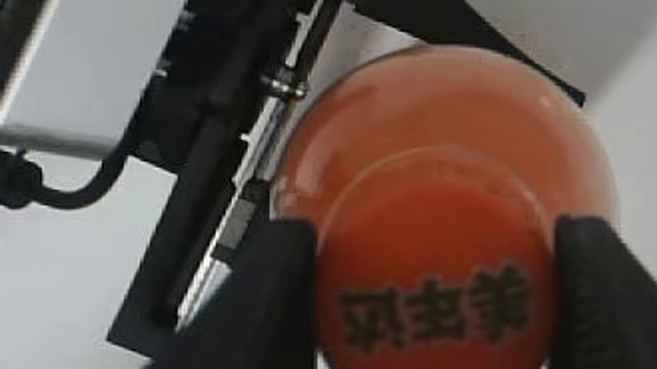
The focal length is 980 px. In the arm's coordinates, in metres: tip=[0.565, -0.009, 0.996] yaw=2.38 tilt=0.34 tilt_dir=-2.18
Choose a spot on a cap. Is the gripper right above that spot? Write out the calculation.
Cap: pixel (434, 318)
Going straight down, the gripper lands at: (438, 295)
Offset right in the image ≈ 0.000 m
Offset up in the image ≈ 0.000 m
Image right, in the arm's axes = (cos(yaw), sin(yaw)) = (cos(2.38), sin(2.38)) = (-0.724, 0.690)
Image up, in the arm's axes = (-sin(yaw), cos(yaw)) = (-0.690, -0.724)
Move = offset right * image right + offset up * image up = 0.000 * (-0.724, 0.690) + 0.000 * (-0.690, -0.724) = (0.000, 0.000) m
Goal = tip + move = (0.565, -0.009) + (0.000, 0.000) = (0.565, -0.009) m
Length of the move = sqrt(0.000^2 + 0.000^2) = 0.000 m
Lined up (within 0.02 m)? 0.000 < 0.02, so yes
